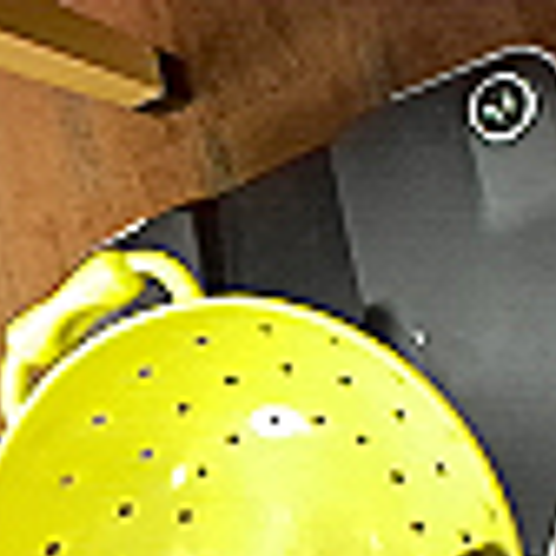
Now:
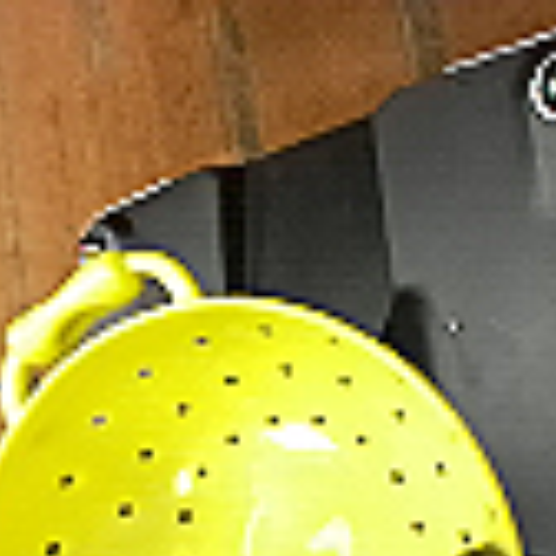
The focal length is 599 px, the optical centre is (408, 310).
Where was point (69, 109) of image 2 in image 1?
[67, 228]
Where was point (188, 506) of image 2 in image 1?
moved
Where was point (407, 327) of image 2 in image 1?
hidden
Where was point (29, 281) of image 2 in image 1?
hidden
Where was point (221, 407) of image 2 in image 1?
moved
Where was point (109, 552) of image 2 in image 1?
moved
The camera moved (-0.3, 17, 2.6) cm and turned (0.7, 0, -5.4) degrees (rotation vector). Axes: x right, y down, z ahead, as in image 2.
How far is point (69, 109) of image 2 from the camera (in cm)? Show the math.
Match in image 1: (67, 228)
Lens distortion: small
Without the rotation = (67, 228) rotated by (-0.7, 0, 5.4) degrees = (77, 204)
Shift in y = 204 − 109 = 95 px
Pixels from centre = 204 − 310 = -106 px
Depth = (focal length × move down − pixels from centre × move ahead) ÷ shift = (599 × 17 − (-106) × 2.6) ÷ 95 = (10183 − (-275.6)) ÷ 95 = 10458.6 ÷ 95 = 110.1 cm
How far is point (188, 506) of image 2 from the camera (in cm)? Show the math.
Match in image 1: it moved, so can't triangulate
Estimated depth ≈ 15.1 cm
